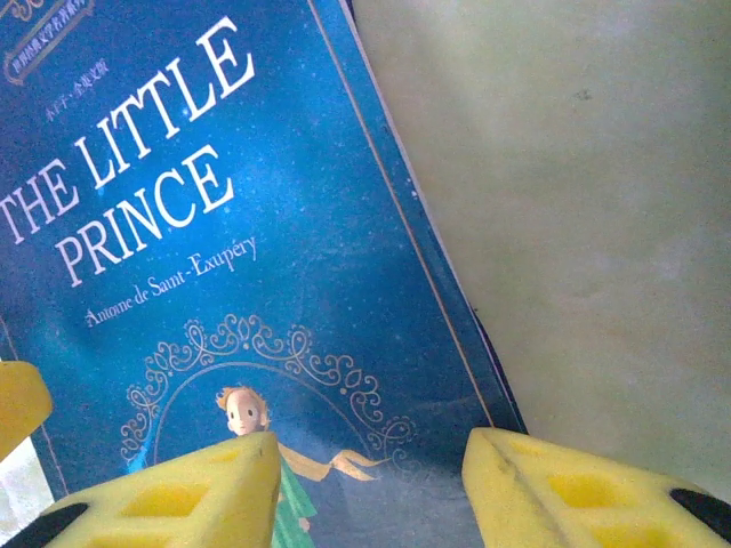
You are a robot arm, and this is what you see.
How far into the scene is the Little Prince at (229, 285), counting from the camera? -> 106 millimeters
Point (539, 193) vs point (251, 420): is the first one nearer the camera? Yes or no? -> Yes
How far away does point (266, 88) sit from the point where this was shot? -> 92 millimeters
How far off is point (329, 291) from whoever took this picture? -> 97 millimeters
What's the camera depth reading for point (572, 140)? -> 84 millimeters
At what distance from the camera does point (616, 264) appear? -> 85 millimeters
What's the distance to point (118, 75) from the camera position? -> 104 millimeters
